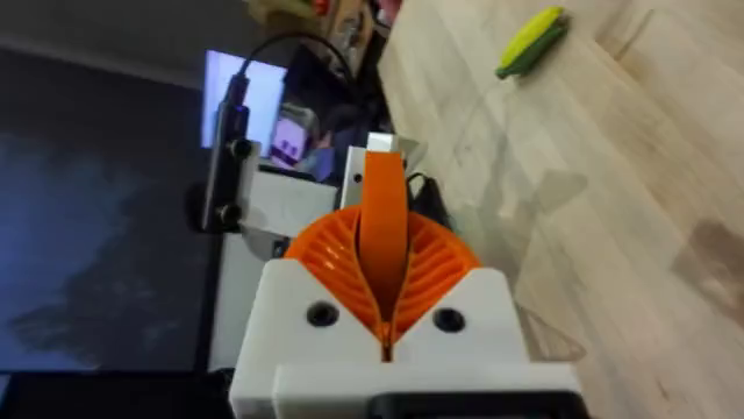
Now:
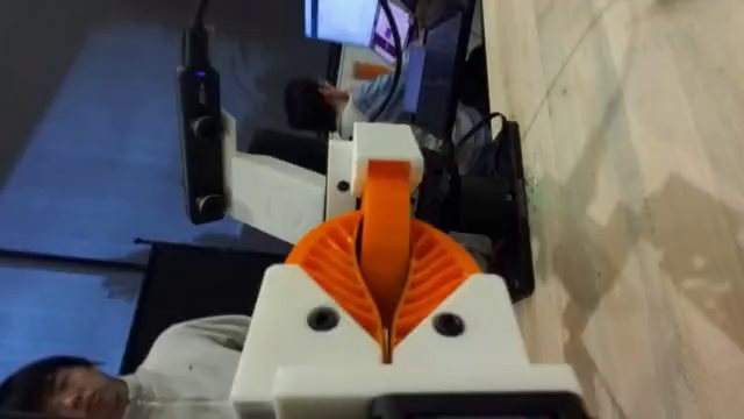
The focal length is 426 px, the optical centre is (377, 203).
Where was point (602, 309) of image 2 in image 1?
[522, 272]
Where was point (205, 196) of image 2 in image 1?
[224, 205]
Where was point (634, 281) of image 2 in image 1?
[539, 244]
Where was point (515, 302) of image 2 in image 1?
hidden
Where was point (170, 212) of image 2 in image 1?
[26, 339]
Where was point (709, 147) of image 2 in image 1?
[563, 152]
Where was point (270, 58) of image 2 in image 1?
[160, 171]
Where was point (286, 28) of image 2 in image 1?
[178, 143]
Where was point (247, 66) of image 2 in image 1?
[134, 178]
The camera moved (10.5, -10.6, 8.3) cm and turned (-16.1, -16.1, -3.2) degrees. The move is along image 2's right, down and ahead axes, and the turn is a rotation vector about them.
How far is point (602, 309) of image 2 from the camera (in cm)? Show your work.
Match in image 1: (522, 272)
Lens distortion: small
With the camera's turn undone = (522, 272) rotated by (16.1, 16.1, 3.2) degrees = (671, 165)
Shift in y = 165 - 309 = -144 px
Pixels from centre = 165 - 203 = -38 px
Depth = (focal length * move down - pixels from centre * move ahead) / shift = (426 * (-10.6) - (-38) * 8.3) / (-144) = (-4515.6 - (-315.4)) / (-144) = -4200.2 / (-144) = 29.2 cm
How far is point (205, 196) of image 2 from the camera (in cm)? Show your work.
Match in image 1: (224, 205)
Lens distortion: small
With the camera's turn undone = (224, 205) rotated by (16.1, 16.1, 3.2) degrees = (350, 80)
Shift in x = 350 - 205 = 145 px
Pixels from centre = 350 - 377 = -27 px
Depth = (focal length * move right - pixels from centre * move ahead) / shift = (426 * 10.5 - (-27) * 8.3) / 145 = (4473 - (-224.1)) / 145 = 4697.1 / 145 = 32.4 cm
